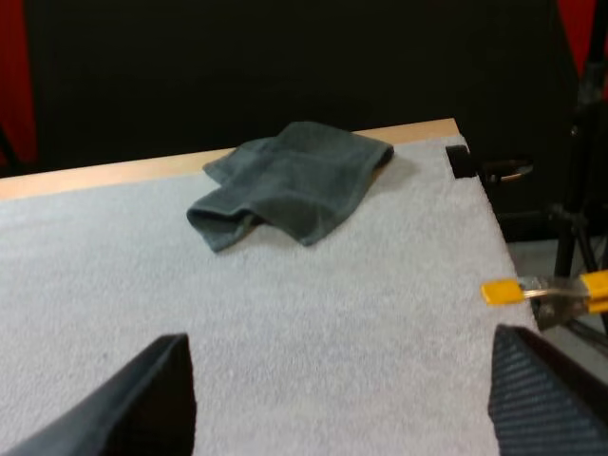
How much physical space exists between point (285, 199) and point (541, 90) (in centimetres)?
80.6

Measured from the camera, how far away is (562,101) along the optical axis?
123.9 centimetres

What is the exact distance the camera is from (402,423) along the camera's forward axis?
466 millimetres

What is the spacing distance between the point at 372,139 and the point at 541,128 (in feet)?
2.298

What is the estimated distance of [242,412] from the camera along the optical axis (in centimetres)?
49.2

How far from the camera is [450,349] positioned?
517 millimetres

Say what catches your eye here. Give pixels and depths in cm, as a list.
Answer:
- crumpled towel (295,180): 70.2 cm

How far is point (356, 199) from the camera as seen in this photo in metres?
0.691

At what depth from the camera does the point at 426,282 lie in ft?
1.908

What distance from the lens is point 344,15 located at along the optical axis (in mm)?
1140

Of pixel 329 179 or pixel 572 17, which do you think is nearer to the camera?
pixel 329 179

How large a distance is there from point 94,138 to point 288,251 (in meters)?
0.868

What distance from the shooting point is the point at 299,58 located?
119.1cm

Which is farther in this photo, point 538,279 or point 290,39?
point 290,39

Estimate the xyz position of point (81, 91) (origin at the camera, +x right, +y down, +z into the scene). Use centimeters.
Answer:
(-49.5, -31.4, 125.8)

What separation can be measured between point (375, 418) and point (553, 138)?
40.35 inches

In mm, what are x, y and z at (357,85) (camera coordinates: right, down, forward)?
(99, -320, 1227)

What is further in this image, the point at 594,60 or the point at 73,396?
the point at 594,60
